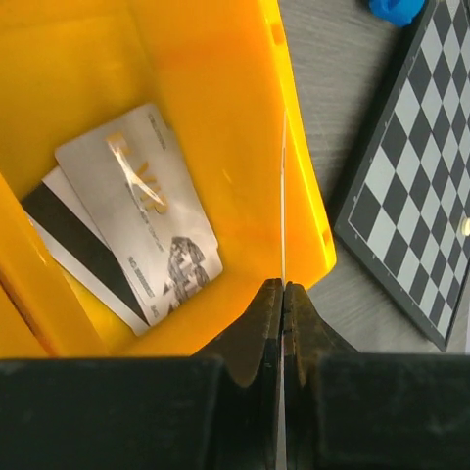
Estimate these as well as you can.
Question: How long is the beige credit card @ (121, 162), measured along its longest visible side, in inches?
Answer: around 3.8 in

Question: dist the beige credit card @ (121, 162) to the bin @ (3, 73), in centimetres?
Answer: around 5.3 cm

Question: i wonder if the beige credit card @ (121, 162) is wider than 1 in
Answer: yep

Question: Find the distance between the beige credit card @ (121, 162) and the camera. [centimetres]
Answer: around 18.8 cm

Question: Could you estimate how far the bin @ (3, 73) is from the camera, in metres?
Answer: around 0.151 m

